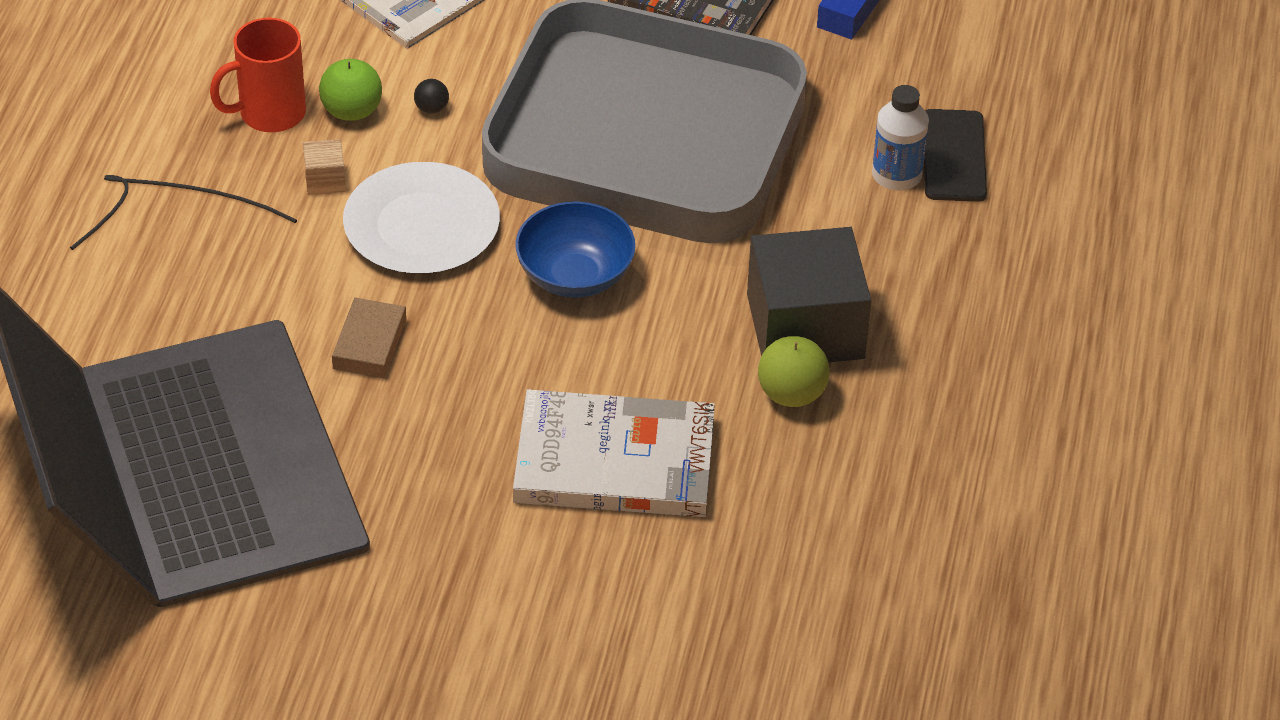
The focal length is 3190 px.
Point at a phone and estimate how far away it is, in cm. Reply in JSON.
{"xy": [955, 156], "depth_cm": 357.8}
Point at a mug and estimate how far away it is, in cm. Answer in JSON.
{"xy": [266, 76], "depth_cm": 352.8}
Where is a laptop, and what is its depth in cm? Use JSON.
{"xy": [183, 458], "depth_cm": 325.2}
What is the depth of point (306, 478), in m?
3.239
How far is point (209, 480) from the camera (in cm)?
323.3
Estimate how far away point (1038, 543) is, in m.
3.219
